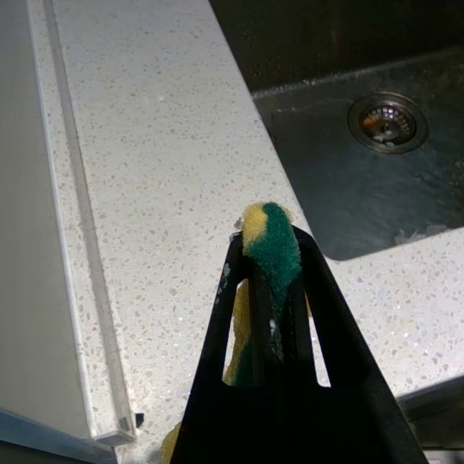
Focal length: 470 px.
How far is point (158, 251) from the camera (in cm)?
34.5
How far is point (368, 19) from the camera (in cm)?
66.0
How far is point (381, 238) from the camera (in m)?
0.607
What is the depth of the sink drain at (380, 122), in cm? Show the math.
True size ≈ 11.8 cm
Edges: (348, 122), (426, 122)
Size in the image = 426 - 348 = 78 px
Depth = focal length * true size / size in the image = 470 * 11.8 / 78 = 71.1 cm
